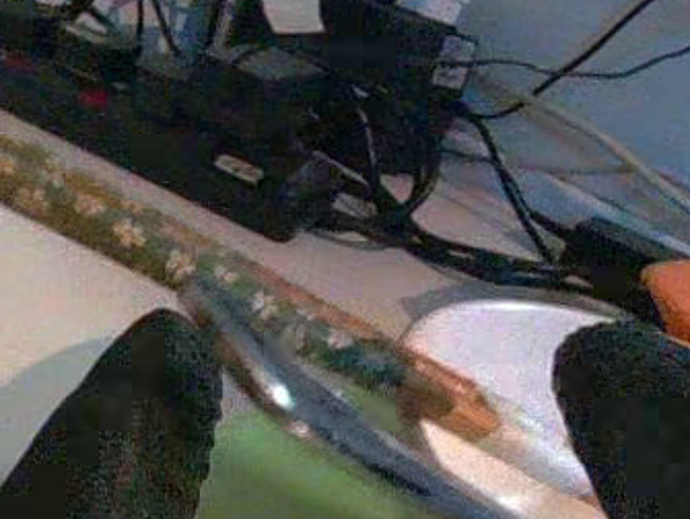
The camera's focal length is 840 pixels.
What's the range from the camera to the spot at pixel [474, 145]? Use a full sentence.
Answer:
The estimated depth of the spot at pixel [474, 145] from the camera is 63.0 centimeters.
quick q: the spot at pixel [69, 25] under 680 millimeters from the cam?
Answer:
yes
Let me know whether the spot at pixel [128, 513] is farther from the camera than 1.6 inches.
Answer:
yes
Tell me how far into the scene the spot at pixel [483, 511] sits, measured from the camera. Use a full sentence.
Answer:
The distance from the camera to the spot at pixel [483, 511] is 11.2 centimeters.
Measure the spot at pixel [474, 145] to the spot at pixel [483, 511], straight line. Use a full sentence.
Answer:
The distance separating the spot at pixel [474, 145] and the spot at pixel [483, 511] is roughly 53.7 centimeters.
